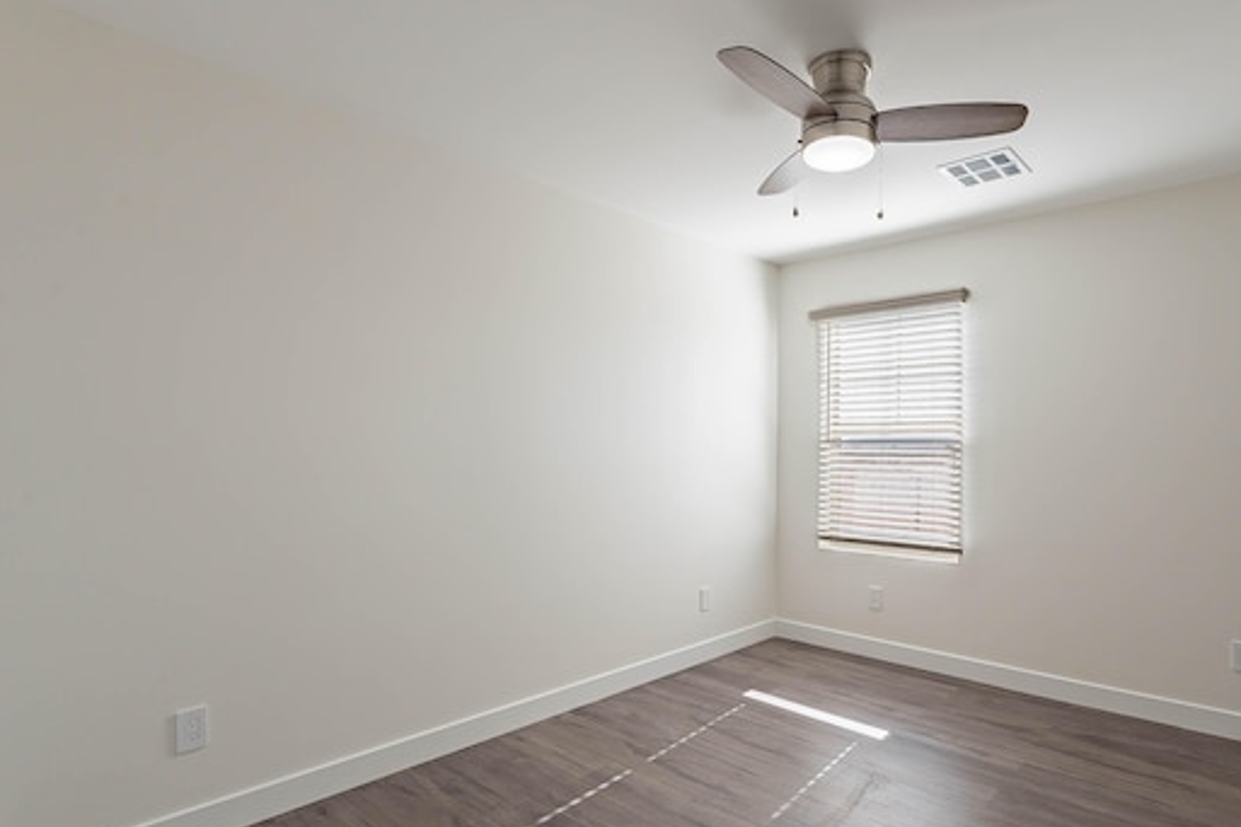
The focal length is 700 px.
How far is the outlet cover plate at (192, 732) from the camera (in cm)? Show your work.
Edge pixels: (190, 706), (190, 753)
Physical size ≈ 15.2 cm
Size in the image = 753 - 706 = 47 px
Distance = focal length · physical size / size in the image = 700 · 15.2 / 47 = 226.4 cm
